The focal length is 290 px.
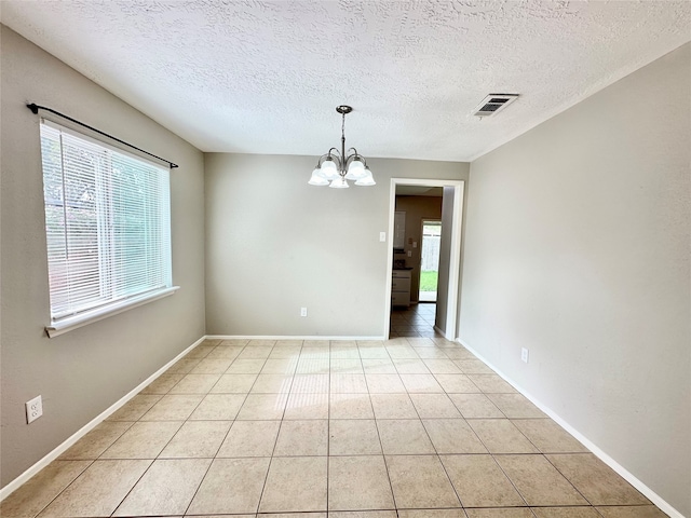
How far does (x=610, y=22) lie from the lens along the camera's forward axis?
4.09 ft

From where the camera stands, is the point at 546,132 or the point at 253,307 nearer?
the point at 546,132

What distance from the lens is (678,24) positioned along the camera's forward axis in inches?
49.3

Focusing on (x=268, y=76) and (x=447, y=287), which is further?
(x=447, y=287)

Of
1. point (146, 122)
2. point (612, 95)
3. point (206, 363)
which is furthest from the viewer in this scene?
point (206, 363)

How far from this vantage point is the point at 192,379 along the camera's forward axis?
2639mm

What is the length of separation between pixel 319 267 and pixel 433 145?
6.26 feet

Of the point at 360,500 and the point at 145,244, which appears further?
the point at 145,244

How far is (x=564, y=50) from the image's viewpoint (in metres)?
1.44

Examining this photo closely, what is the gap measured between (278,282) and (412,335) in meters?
2.00

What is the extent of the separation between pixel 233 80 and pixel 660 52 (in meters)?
2.32

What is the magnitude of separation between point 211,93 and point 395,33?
1.33 meters

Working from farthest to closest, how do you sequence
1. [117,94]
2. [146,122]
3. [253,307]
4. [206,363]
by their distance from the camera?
[253,307] > [206,363] > [146,122] > [117,94]

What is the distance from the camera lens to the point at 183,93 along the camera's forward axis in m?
2.00

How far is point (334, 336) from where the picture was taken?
3.71 metres

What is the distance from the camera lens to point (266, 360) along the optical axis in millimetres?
3061

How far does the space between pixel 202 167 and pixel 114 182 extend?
1429 mm

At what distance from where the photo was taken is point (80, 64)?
168 cm

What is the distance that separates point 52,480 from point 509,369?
10.9 ft

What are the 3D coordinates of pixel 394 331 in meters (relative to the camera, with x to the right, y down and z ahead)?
(0.71, 1.06, 4.16)

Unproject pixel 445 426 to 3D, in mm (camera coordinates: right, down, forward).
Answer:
(711, 1196, 2039)

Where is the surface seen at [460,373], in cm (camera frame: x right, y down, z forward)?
(115, 115, 286)

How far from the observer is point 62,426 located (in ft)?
5.64
